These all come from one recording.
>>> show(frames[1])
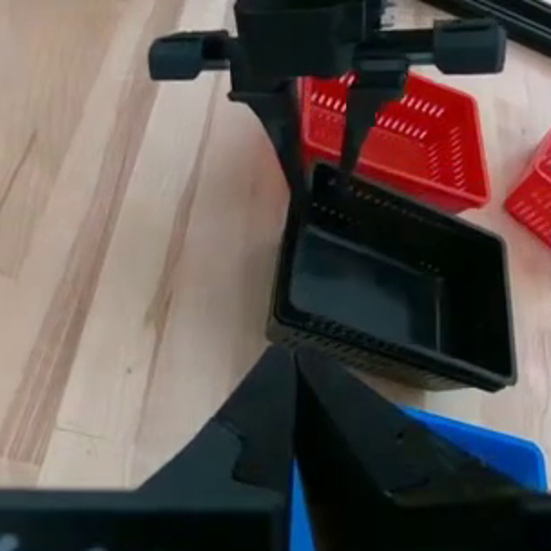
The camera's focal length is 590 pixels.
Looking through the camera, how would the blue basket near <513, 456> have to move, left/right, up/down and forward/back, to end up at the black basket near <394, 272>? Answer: 39mm to the left / 103mm up / 110mm forward
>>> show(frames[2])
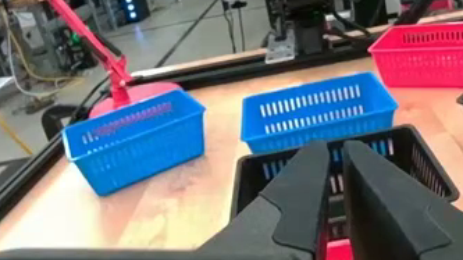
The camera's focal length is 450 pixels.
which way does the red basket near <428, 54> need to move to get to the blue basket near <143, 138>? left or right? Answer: left
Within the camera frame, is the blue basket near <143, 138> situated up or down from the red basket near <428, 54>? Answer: down
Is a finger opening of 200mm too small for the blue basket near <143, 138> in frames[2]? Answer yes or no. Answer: no
